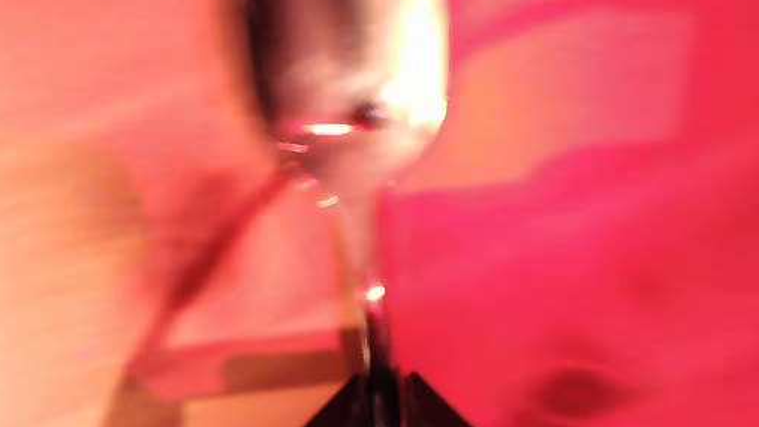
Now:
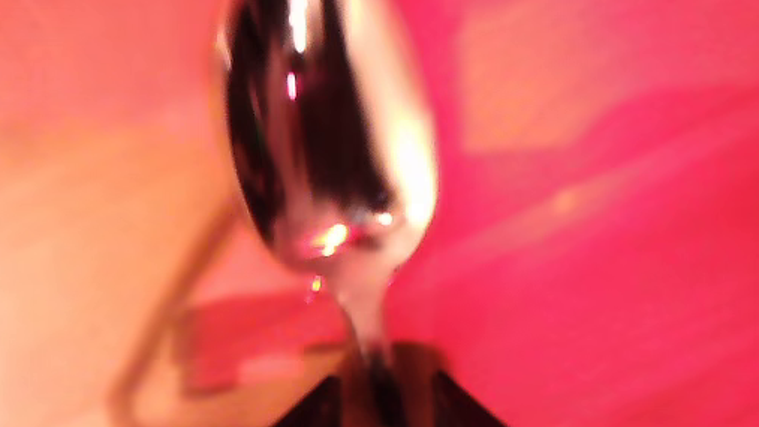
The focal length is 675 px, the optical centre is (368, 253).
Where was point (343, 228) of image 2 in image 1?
moved
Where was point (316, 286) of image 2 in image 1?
moved
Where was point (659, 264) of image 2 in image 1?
out of view
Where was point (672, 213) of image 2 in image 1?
out of view
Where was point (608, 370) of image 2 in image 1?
out of view
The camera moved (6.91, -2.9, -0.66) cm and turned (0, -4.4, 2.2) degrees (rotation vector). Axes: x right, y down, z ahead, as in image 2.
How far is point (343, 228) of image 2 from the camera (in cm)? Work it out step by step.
Same point in image 1: it moved, so can't triangulate
Depth ≈ 13.3 cm
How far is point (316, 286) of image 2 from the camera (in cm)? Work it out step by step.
Same point in image 1: it moved, so can't triangulate
Depth ≈ 14.9 cm
